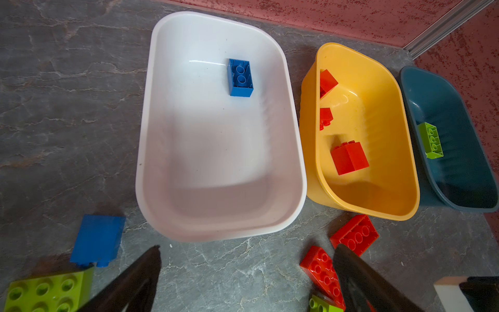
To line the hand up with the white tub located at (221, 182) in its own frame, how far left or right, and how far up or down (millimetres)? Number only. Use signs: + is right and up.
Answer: [-32, -44]
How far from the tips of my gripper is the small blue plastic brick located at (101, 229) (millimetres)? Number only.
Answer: 159
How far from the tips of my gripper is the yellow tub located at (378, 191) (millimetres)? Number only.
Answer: 281
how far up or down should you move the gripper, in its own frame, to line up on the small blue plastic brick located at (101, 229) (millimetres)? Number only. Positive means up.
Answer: -47
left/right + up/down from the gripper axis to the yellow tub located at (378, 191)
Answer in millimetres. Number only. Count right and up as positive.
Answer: [212, -87]
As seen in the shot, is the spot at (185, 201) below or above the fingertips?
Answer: above
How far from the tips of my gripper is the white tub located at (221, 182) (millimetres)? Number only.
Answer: 139
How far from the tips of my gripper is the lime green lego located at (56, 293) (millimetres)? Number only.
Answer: 173
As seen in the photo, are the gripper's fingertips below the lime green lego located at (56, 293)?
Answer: no
